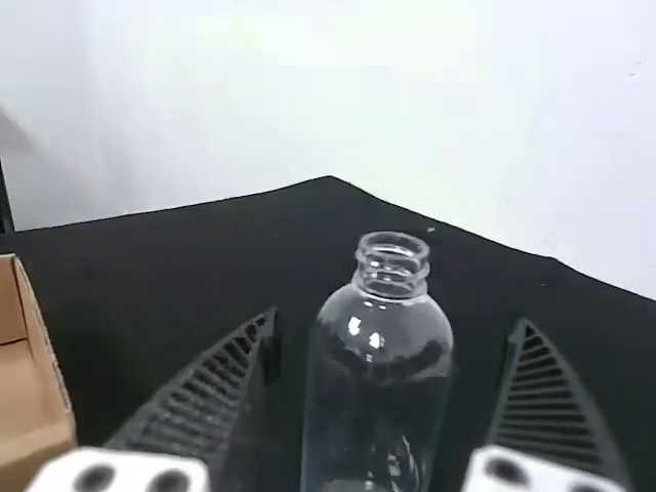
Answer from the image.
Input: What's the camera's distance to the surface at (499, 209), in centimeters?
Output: The camera is 47.8cm from the surface at (499, 209).
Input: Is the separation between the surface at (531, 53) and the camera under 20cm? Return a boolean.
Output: False
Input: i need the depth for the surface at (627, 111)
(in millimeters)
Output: About 376mm from the camera.
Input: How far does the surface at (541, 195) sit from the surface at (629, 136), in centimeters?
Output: It's about 8.7cm.
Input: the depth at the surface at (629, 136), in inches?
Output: Looks like 15.1in.
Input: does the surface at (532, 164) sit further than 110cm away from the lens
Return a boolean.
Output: False
